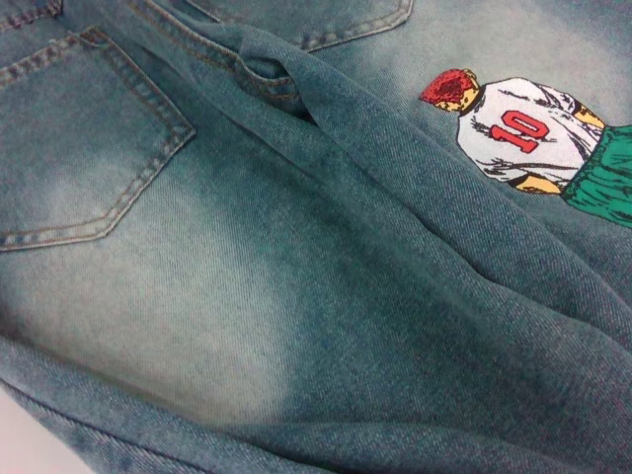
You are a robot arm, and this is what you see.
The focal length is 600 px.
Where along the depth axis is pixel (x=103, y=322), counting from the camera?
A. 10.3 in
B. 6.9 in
A
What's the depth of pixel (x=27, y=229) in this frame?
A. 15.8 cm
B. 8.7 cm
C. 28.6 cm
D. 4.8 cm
C
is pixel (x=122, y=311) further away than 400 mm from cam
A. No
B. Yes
A
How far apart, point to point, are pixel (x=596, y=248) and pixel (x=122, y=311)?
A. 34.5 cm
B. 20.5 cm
B
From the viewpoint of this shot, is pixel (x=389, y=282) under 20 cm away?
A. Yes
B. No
B
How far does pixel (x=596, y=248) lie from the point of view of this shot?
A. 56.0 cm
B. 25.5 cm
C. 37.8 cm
B
